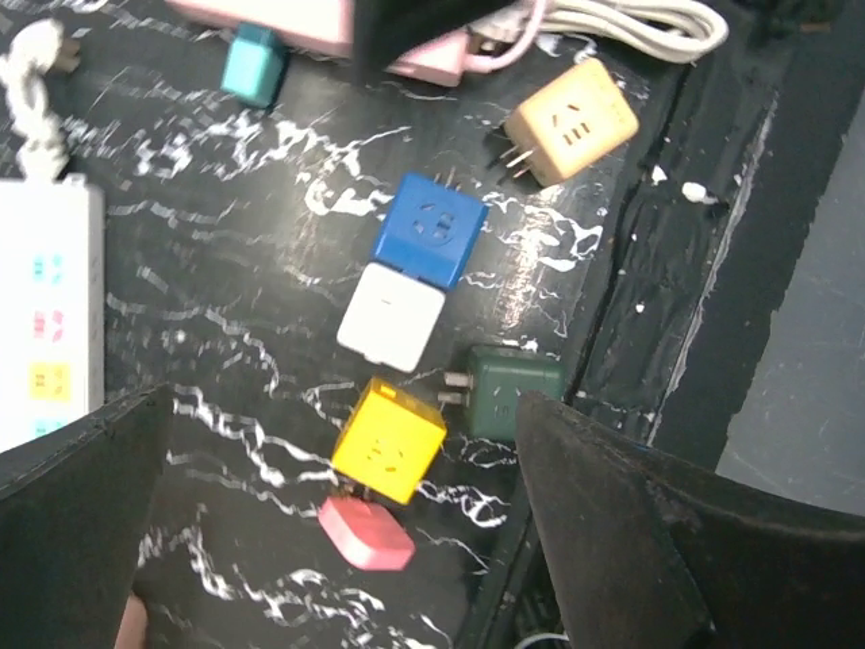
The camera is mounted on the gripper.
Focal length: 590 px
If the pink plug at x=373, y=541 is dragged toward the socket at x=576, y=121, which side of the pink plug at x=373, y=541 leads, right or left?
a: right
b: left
a
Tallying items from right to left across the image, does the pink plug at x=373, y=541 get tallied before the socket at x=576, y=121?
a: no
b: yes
a
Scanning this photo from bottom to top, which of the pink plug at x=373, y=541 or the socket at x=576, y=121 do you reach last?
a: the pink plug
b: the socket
b
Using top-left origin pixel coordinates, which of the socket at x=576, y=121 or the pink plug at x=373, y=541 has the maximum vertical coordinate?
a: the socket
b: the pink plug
b
